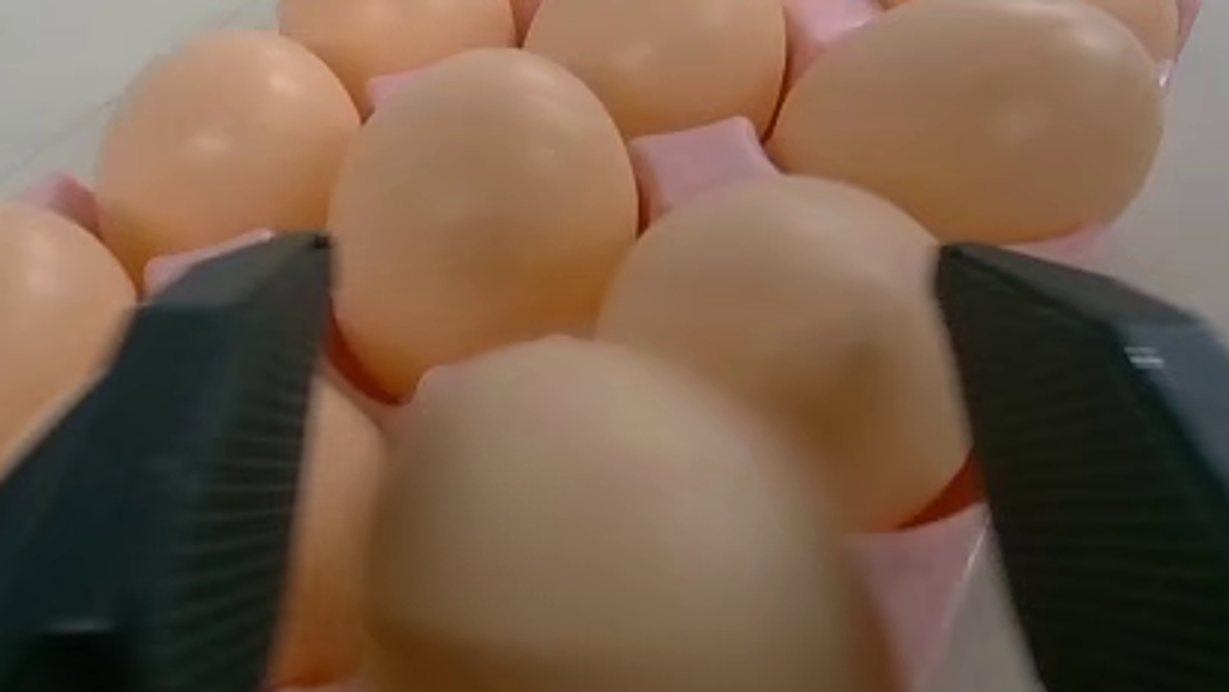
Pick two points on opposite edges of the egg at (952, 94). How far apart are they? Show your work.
Physical span ≈ 4.0 cm
Edges: (837, 43), (1144, 179)
Span in the image = √((1144 - 837)² + (179 - 43)²) = 336 px
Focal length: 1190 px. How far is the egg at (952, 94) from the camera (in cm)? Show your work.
Depth = focal length · physical span / span in the image = 1190 · 4.0 / 336 = 14.2 cm
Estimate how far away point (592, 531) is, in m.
0.08
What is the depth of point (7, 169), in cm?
25.3
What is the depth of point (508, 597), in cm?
8.2
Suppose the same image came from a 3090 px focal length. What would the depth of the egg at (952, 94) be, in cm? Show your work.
Depth = focal length · physical span / span in the image = 3090 · 4.0 / 336 = 36.8 cm
